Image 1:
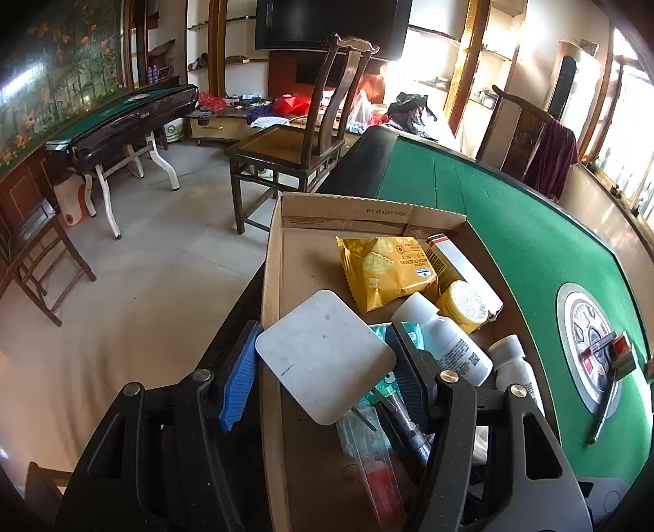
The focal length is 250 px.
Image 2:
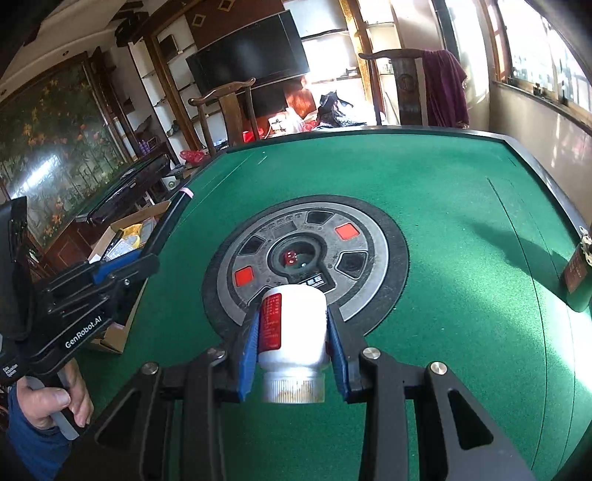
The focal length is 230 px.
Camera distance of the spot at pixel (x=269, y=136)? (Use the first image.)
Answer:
105.7cm.
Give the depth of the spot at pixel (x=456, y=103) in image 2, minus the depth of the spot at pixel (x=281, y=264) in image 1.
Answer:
46.6cm.
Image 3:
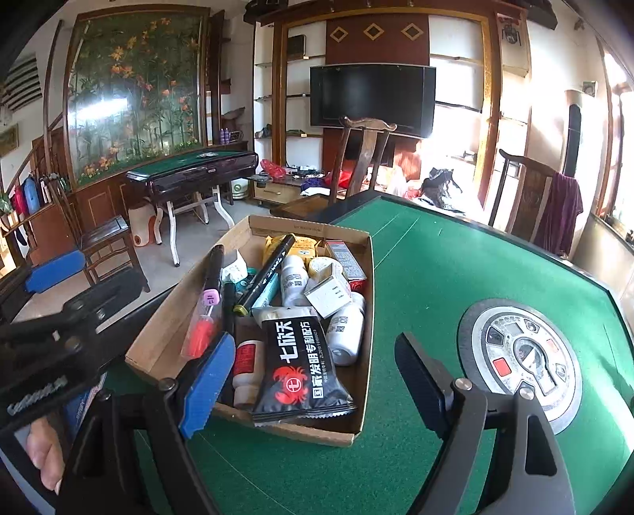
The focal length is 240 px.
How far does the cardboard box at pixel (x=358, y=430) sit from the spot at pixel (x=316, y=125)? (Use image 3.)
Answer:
261.2cm.
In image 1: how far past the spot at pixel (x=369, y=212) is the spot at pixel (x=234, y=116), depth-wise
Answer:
154.3cm.
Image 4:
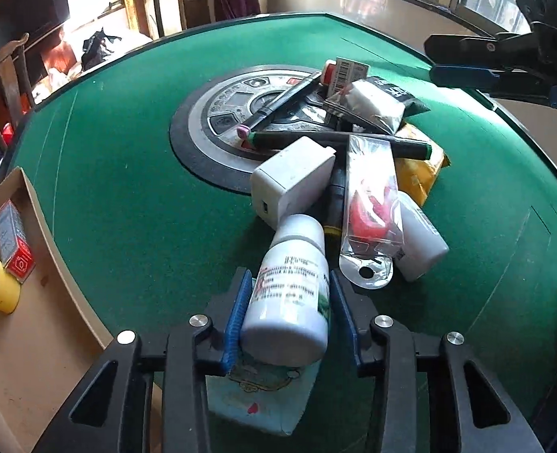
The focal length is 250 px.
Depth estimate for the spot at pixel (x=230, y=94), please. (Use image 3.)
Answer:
265.7cm.
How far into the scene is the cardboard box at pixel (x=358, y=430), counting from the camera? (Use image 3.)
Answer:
14.0cm.
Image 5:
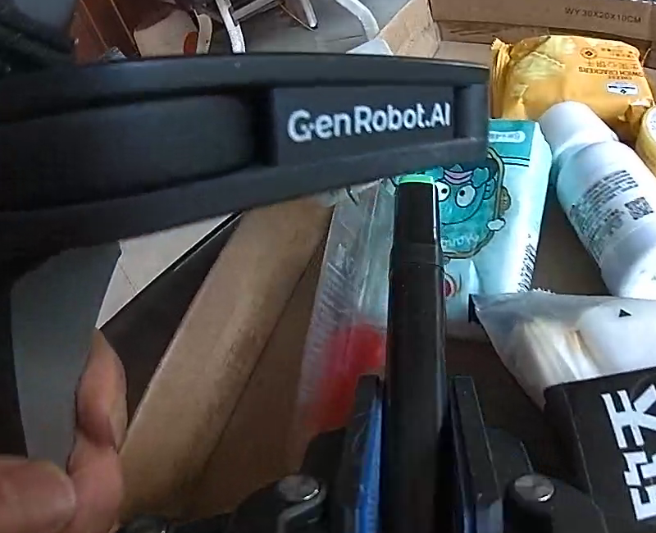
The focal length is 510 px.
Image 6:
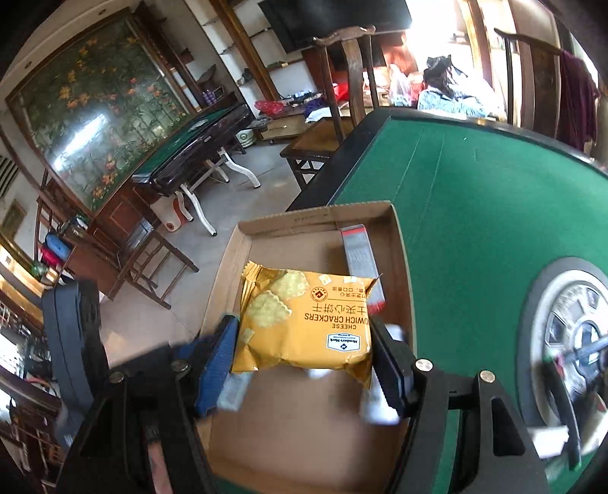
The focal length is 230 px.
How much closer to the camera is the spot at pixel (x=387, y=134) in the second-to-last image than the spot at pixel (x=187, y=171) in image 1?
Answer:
163.7cm.
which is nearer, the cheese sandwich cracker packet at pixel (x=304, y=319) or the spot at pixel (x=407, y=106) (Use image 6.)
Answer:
The cheese sandwich cracker packet at pixel (x=304, y=319).
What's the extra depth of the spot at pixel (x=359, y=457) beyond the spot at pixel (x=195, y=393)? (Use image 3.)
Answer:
7.6cm.
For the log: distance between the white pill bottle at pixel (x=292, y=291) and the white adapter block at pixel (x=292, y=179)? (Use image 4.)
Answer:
6.3cm.
